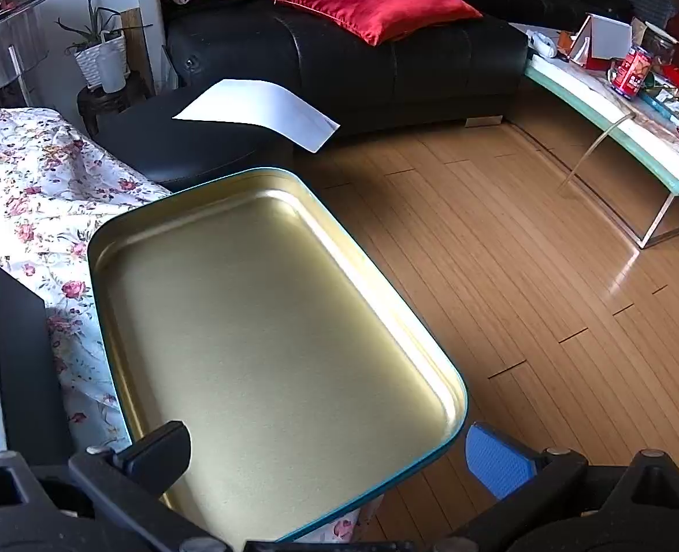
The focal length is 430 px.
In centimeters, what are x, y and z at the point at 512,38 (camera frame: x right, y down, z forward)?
(49.4, -69.4, 103.5)

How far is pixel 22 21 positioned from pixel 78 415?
33.66 inches

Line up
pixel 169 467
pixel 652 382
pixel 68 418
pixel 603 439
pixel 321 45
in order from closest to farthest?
pixel 169 467, pixel 68 418, pixel 603 439, pixel 652 382, pixel 321 45

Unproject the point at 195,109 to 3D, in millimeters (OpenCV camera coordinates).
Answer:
(-251, -299, 695)

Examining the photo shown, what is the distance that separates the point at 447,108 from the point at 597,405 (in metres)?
0.86

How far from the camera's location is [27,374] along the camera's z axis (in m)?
0.21

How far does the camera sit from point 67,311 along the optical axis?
0.30m

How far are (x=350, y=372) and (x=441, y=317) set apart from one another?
512 millimetres

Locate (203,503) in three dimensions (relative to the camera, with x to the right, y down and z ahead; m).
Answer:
(-0.081, 0.134, 0.222)

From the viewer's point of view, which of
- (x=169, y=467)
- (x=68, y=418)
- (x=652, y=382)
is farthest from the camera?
(x=652, y=382)

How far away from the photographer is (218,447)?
24.7 centimetres

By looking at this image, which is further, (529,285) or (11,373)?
(529,285)

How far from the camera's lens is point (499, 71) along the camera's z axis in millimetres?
1081

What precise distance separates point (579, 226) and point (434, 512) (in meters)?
0.79

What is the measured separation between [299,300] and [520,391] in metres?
0.51

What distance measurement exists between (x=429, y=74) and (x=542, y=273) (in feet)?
1.84

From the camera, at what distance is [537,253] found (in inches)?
35.17

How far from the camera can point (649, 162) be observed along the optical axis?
83.1cm

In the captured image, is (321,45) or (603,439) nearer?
(603,439)

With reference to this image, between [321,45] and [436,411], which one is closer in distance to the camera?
[436,411]

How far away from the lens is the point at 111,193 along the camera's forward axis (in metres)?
0.47

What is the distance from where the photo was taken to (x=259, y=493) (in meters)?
0.23

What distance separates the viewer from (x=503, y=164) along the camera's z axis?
1122 mm
